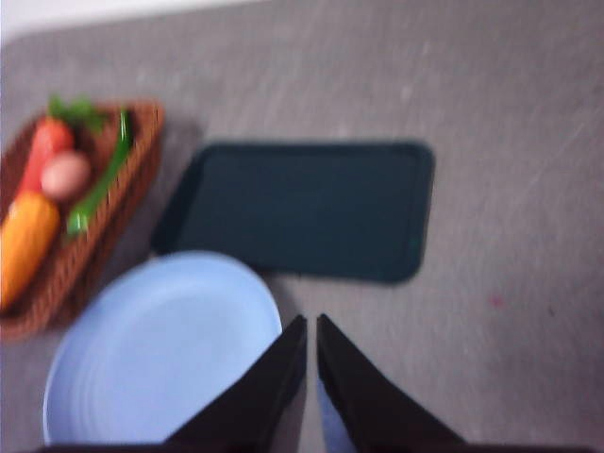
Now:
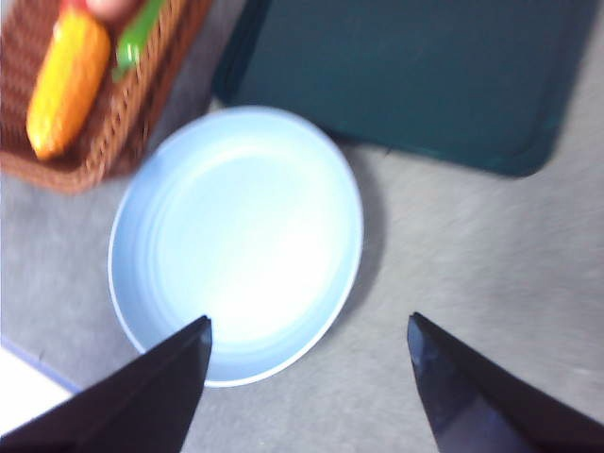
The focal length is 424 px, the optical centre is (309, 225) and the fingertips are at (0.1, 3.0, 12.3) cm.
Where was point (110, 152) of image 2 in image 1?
[57, 301]
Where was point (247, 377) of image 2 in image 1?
out of view
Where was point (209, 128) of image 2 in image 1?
[148, 275]
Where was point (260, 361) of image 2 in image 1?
out of view
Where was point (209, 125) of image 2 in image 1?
[148, 272]
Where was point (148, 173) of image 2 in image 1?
[88, 319]
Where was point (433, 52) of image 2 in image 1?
[326, 200]
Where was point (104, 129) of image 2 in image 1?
[48, 286]
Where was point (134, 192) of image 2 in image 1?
[74, 337]
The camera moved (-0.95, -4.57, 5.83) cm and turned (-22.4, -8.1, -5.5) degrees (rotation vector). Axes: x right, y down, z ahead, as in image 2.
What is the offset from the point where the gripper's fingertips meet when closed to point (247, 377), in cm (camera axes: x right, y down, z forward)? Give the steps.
Same point in image 1: out of view, so can't triangulate
Depth by eye ≈ 27.5 cm
Right of the camera = (x - centre x) * depth / focal length = (247 - 309) * 27.5 / 424 = -4.0 cm
Down from the camera = (y - centre y) * depth / focal length = (377 - 225) * 27.5 / 424 = 9.9 cm
From the fingertips = (right, down, depth) - fingertips = (-4.0, 9.9, 27.5) - (0.1, 3.0, 12.3) = (-4.1, 6.9, 15.2) cm
Between the fingers? no
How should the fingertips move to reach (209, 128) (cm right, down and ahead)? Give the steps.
Same point in image 1: (148, 275)
Lens distortion: small
With the camera's turn undone = (148, 275) rotated by (22.4, 8.1, 5.5) degrees = (214, 94)
Shift in y = 94 - 128 = -34 px
Pixels from centre = 94 - 225 = -131 px
Depth = (focal length * move down - pixels from centre * move ahead) / shift = (424 * (-4.57) - (-131) * 5.83) / (-34) = (-1937.68 - (-763.73)) / (-34) = -1173.95 / (-34) = 34.5 cm
Right of the camera = (x - centre x) * depth / focal length = (209 - 309) * 34.5 / 424 = -8.1 cm
Down from the camera = (y - centre y) * depth / focal length = (128 - 225) * 34.5 / 424 = -7.9 cm
From the fingertips = (right, down, depth) - fingertips = (-8.1, -7.9, 34.5) - (0.1, 3.0, 12.3) = (-8.2, -10.9, 22.2) cm
Between the fingers? no
